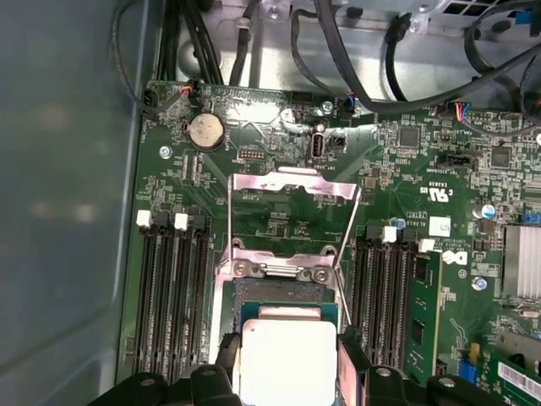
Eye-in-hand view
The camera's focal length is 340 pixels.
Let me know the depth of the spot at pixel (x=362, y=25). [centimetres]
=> Approx. 22.2 cm.
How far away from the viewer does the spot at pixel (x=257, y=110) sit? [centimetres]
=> Approx. 20.3 cm.
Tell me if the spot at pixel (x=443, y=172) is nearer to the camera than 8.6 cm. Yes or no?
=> No.
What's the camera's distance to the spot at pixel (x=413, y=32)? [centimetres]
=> Approx. 22.2 cm.
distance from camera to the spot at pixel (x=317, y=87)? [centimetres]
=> Approx. 21.8 cm.
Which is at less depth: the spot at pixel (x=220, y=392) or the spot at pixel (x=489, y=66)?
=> The spot at pixel (x=220, y=392).
